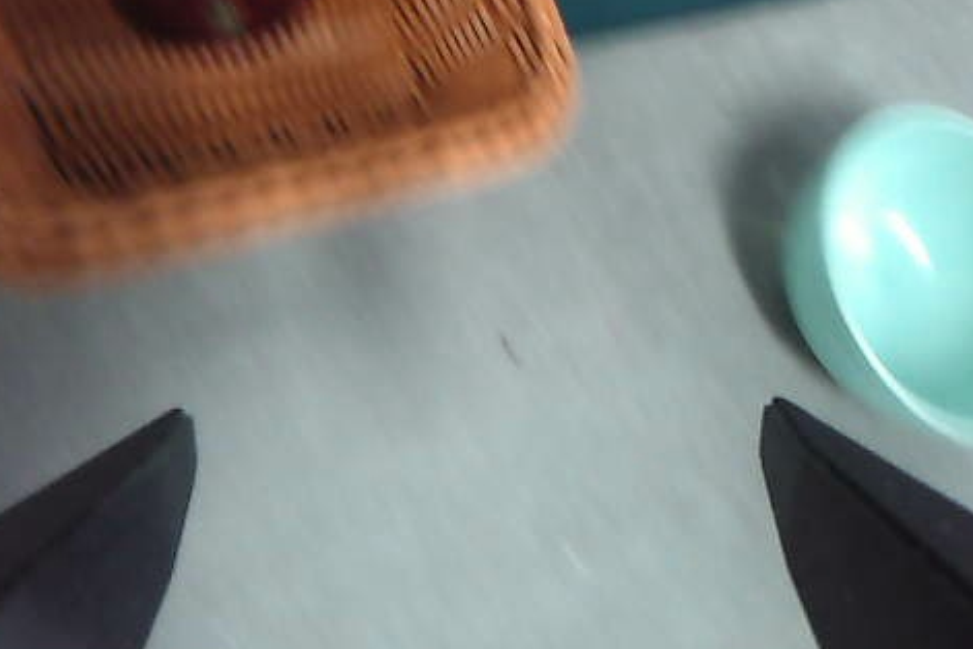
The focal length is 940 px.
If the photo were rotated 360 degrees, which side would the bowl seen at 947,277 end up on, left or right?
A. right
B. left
A.
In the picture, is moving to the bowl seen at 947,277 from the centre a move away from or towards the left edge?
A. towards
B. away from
B.
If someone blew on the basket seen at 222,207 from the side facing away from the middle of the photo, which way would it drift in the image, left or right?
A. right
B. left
A.
